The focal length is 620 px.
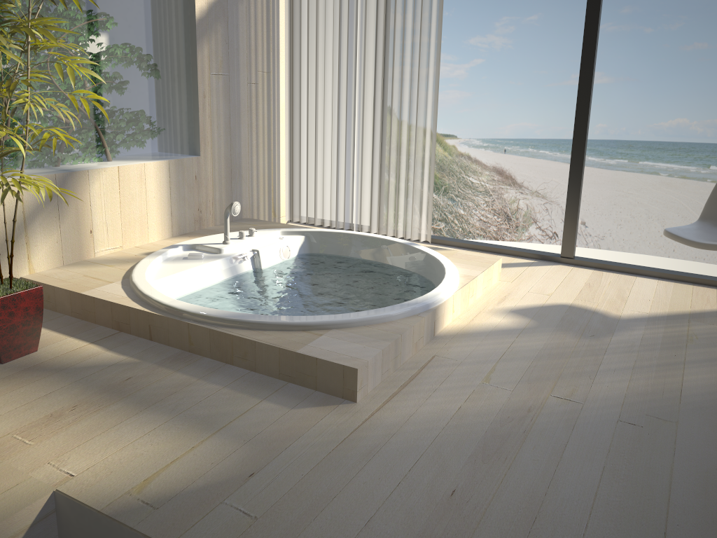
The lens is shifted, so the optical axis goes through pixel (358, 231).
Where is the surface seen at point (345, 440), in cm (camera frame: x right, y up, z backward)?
(-4, -63, -187)

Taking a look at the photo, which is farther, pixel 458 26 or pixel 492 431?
pixel 458 26

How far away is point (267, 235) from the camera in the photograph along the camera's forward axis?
3.71m

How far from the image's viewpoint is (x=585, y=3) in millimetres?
12629

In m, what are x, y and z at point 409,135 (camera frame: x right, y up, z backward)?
(0.34, 0.63, -4.04)

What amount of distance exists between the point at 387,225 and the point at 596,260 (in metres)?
1.35

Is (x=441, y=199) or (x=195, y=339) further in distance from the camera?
(x=441, y=199)

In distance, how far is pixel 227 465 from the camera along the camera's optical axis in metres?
1.73

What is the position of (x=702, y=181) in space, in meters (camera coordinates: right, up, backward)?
(6.89, 1.02, -12.41)

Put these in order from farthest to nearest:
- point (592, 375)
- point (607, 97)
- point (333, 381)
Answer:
1. point (607, 97)
2. point (592, 375)
3. point (333, 381)

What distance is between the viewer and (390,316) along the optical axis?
8.13 ft

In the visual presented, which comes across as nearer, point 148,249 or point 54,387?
point 54,387

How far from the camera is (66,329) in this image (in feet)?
8.65

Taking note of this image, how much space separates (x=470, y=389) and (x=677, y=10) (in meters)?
12.4

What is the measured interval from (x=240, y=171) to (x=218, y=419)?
2.48 m

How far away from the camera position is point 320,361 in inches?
83.9

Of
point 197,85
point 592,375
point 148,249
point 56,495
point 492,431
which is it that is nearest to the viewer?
point 56,495

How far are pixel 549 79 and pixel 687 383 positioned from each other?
11810 millimetres

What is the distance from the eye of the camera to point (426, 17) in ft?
12.7

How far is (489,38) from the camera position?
43.0 ft

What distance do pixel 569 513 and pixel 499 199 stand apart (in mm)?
12636

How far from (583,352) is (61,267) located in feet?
8.12

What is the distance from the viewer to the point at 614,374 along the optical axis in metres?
2.35
